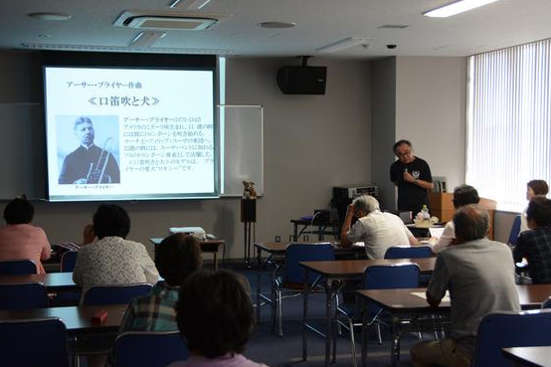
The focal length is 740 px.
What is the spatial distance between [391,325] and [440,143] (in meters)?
6.93

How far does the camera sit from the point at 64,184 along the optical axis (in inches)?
381

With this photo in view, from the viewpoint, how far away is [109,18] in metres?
7.39

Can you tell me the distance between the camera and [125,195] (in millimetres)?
9897

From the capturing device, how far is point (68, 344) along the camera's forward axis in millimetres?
3376

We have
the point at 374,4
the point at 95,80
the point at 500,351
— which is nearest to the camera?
the point at 500,351

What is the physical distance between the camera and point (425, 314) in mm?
4028

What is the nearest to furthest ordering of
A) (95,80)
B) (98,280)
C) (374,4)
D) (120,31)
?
(98,280), (374,4), (120,31), (95,80)

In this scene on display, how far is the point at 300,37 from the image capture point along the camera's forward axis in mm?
8708

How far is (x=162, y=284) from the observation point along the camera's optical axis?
3054 millimetres

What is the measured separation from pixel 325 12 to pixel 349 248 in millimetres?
2276

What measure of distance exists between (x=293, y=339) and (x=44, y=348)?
354cm

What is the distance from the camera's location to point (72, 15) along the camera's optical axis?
7.21 meters

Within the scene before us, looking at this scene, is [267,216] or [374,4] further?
[267,216]

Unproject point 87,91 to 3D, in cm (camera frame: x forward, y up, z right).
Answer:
(964, 119, -245)

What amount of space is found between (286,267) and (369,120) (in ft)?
17.5

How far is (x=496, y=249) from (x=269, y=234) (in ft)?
23.1

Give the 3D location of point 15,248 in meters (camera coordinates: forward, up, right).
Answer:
(5.59, -0.49, -1.97)

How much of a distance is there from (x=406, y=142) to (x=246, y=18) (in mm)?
2675

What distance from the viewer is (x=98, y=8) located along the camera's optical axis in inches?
271

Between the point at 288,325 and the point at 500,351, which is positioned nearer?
the point at 500,351

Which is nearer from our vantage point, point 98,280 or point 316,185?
point 98,280

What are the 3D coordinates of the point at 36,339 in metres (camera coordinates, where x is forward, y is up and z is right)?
(3.12, -0.66, -1.01)
